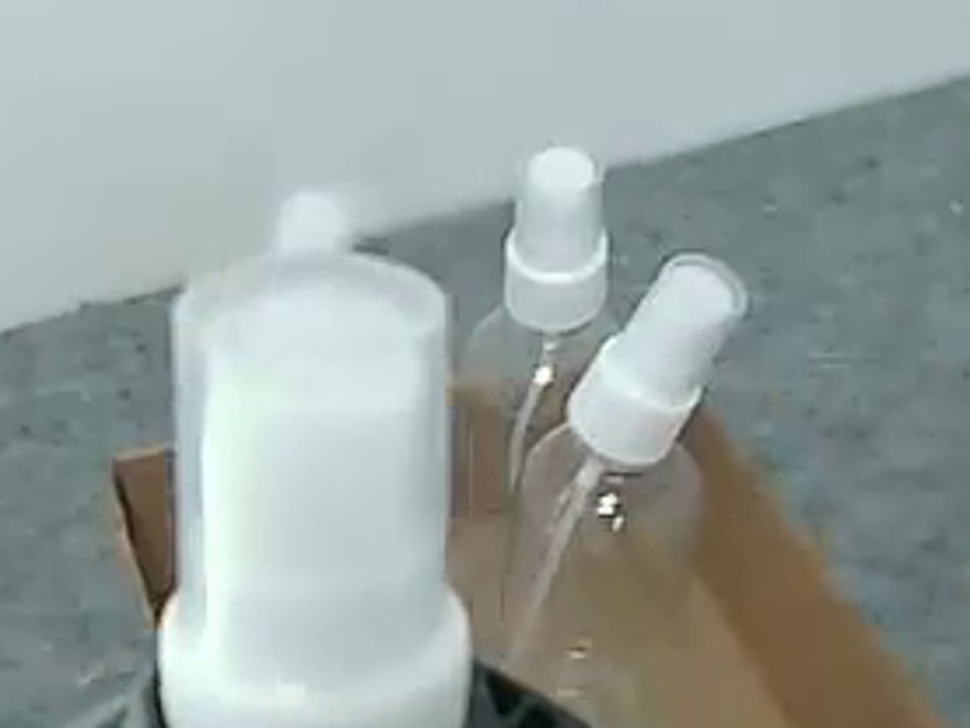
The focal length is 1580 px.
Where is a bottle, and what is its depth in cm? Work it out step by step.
Position in the image: (611, 488)
Edges: (523, 477), (699, 510)
Size in the image = sqrt((699 - 523)^2 + (510 - 477)^2) = 179 px
Real size: about 4.0 cm
Distance from the camera = focal length * real size / size in the image = 1580 * 4.0 / 179 = 35.3 cm
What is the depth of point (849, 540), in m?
0.460
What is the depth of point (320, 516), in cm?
11.3
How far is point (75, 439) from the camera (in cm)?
49.1
